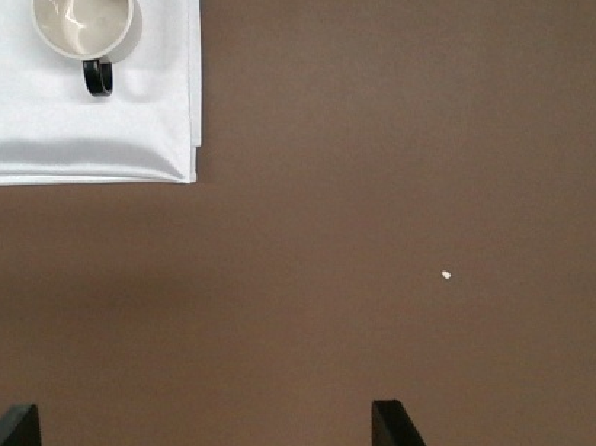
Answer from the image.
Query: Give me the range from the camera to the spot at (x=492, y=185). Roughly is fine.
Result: Approximately 65 centimetres.
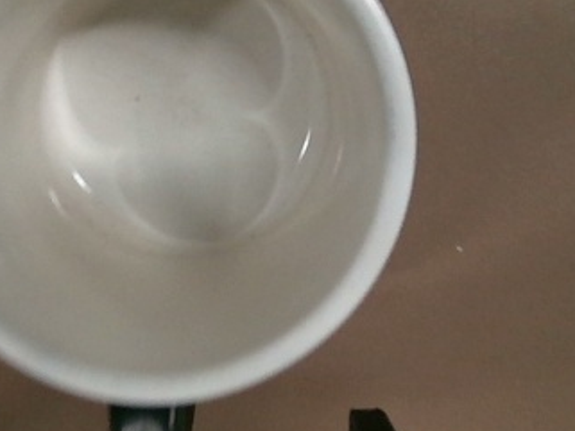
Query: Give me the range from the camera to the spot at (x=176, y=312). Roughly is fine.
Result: Approximately 19 centimetres.
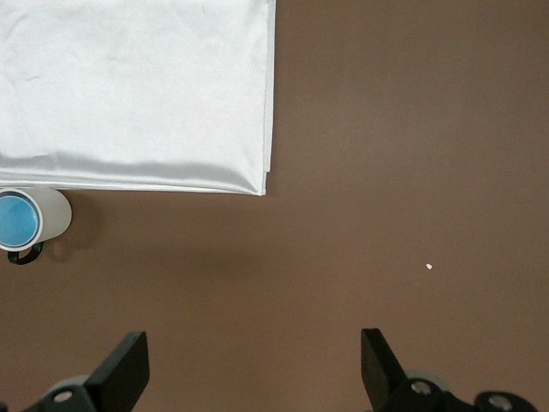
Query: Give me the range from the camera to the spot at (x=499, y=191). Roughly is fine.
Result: Approximately 59 centimetres.
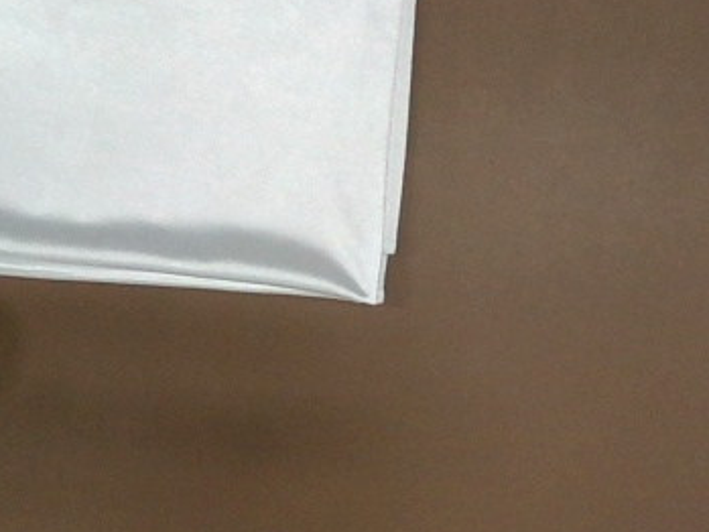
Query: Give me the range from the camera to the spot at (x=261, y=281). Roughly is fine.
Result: Approximately 60 centimetres.
